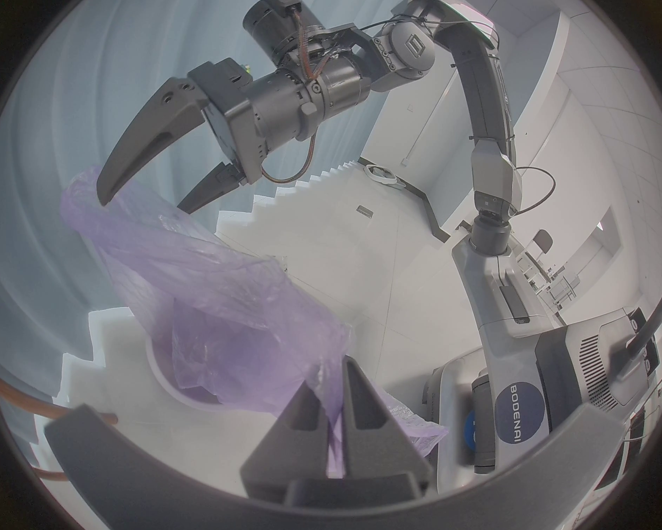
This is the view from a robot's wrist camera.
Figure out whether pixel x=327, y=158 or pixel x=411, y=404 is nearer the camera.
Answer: Pixel x=411, y=404
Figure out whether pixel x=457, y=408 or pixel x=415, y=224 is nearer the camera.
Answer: Pixel x=457, y=408
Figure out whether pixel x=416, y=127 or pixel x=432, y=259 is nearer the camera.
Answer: Pixel x=432, y=259
